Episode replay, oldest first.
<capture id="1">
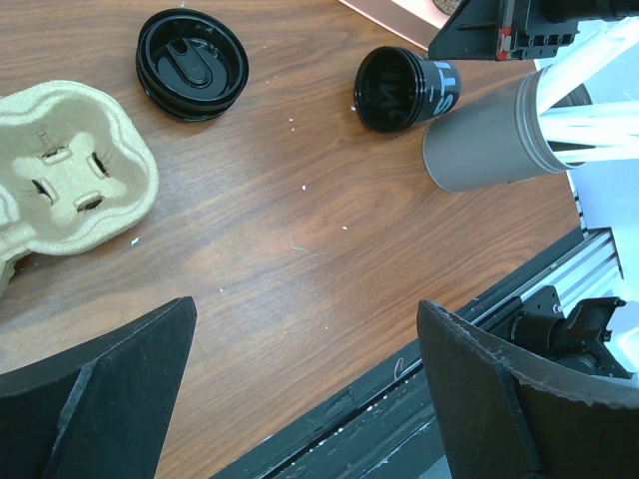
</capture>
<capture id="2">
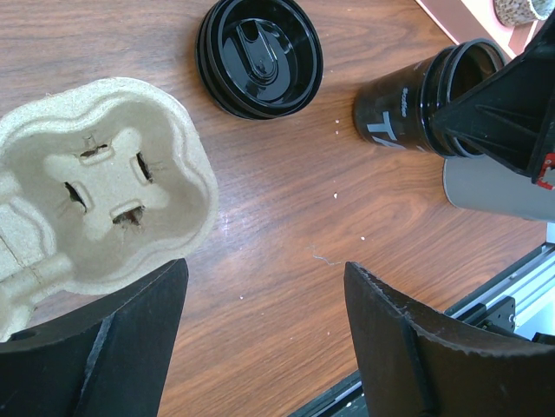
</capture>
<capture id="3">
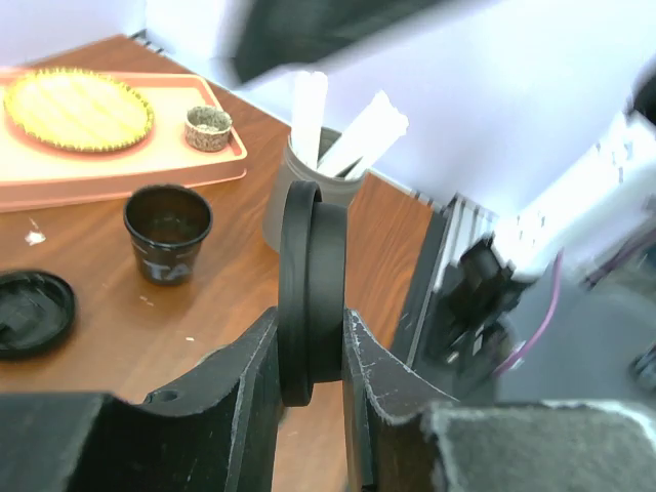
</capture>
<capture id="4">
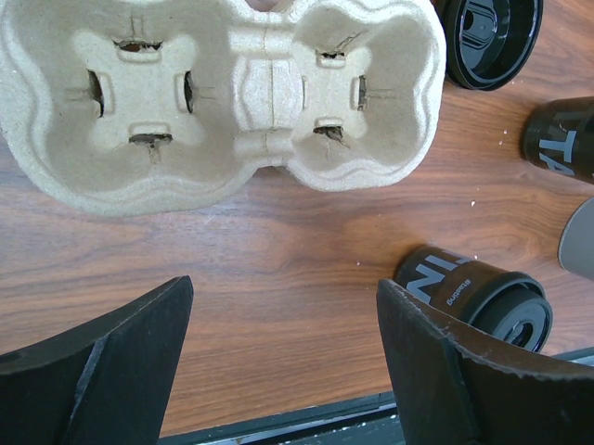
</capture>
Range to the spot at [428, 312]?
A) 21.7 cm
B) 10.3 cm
B)

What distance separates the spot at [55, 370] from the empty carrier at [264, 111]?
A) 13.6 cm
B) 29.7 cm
A)

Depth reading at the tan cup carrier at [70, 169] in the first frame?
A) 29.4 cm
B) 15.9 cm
A)

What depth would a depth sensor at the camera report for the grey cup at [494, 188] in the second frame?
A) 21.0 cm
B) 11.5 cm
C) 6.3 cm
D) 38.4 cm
D)

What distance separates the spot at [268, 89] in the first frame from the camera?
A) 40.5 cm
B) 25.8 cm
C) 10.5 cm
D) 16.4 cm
A)

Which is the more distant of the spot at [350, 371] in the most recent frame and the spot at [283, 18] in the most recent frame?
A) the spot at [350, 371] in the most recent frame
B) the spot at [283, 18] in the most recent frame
A)

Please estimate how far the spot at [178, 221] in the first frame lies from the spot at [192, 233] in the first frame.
1.7 cm

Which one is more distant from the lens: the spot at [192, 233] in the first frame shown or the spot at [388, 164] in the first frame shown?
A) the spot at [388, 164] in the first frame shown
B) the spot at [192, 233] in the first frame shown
A)

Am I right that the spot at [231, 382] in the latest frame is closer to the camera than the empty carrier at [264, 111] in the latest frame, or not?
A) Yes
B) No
B)

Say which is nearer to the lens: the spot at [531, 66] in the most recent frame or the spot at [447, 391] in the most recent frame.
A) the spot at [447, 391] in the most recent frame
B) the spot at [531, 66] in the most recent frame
A)

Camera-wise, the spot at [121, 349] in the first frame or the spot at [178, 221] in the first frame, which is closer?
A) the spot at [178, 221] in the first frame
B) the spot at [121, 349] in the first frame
B)

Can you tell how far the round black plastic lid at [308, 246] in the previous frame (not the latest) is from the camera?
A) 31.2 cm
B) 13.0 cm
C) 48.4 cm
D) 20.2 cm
B)

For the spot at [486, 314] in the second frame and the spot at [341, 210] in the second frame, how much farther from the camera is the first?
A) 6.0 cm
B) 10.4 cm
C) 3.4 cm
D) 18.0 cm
D)

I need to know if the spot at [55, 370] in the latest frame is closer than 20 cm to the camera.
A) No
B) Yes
B)

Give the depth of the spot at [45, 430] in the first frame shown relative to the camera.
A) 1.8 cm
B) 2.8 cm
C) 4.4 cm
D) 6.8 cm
D)

